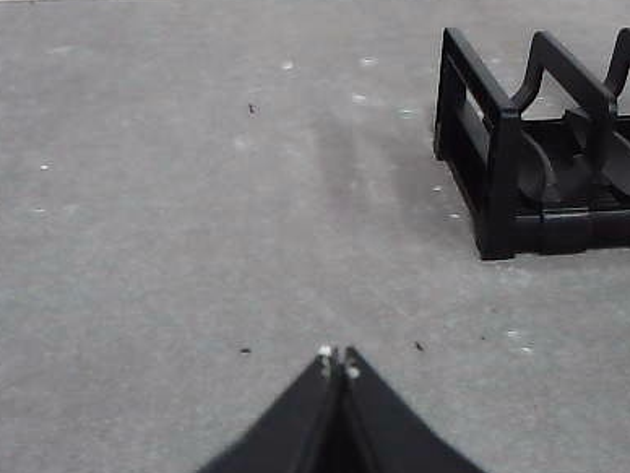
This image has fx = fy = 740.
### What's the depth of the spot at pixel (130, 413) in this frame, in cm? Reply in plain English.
The depth of the spot at pixel (130, 413) is 28.4cm.

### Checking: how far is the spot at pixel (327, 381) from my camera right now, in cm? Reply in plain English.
Relative to the camera, the spot at pixel (327, 381) sits at a depth of 11.4cm.

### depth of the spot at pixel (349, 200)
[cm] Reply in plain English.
Measured from the camera, the spot at pixel (349, 200) is 41.4cm away.

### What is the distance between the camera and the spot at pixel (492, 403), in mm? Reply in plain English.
From where the picture was taken, the spot at pixel (492, 403) is about 285mm away.

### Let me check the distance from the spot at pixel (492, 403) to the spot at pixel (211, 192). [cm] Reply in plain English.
Straight-line distance, the spot at pixel (492, 403) to the spot at pixel (211, 192): 20.8cm.

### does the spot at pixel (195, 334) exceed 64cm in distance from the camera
No.

